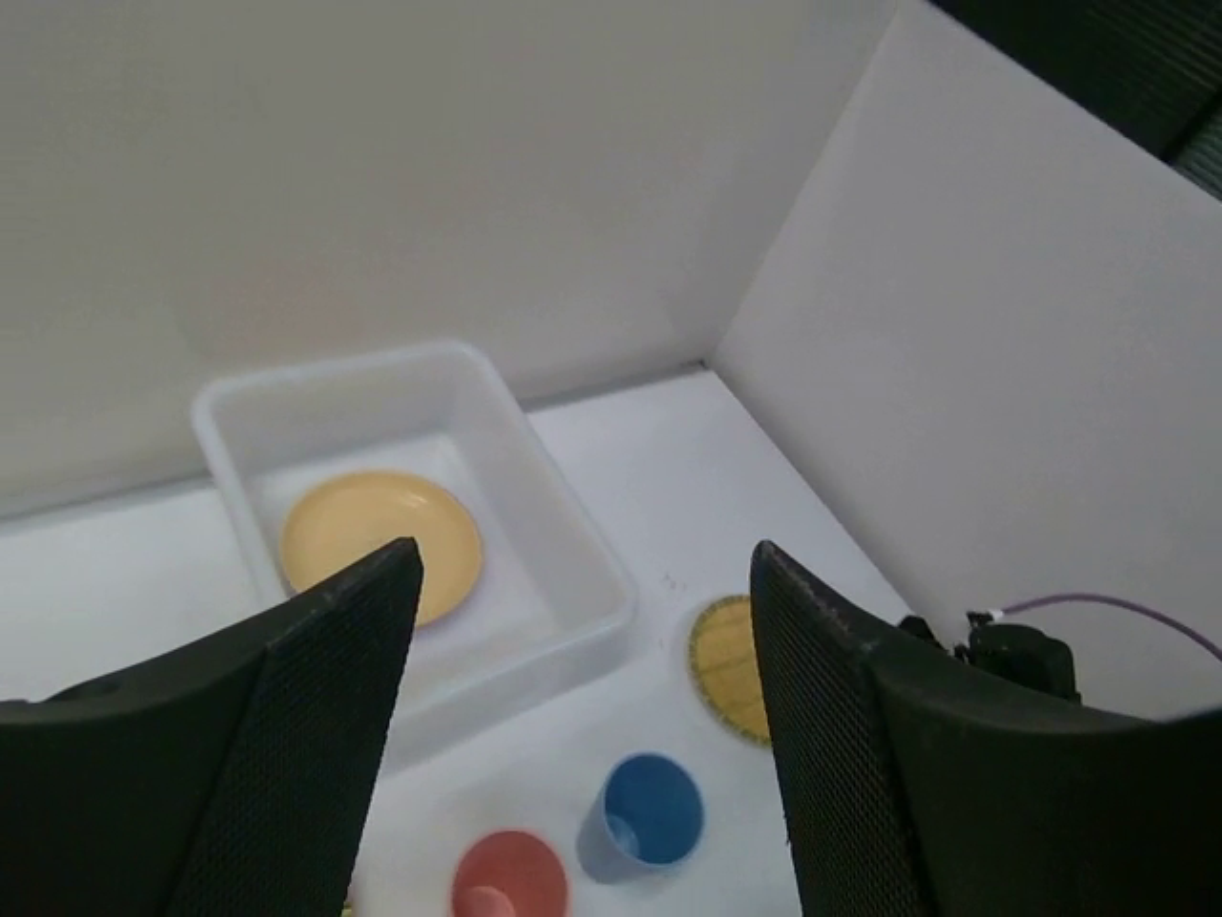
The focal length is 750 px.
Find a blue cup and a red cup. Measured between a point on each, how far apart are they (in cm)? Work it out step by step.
Blue cup: at (642, 826), depth ≈ 65.6 cm
Red cup: at (510, 877), depth ≈ 58.3 cm
Offset across the image ≈ 10.6 cm
Depth offset = 65.6 - 58.3 = 7.3 cm
Distance = sqrt(offset across the image^2 + depth offset^2) = sqrt(10.6^2 + 7.3^2) = 12.9 cm
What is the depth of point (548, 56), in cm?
64.4
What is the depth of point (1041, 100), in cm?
72.8
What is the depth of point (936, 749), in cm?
6.2
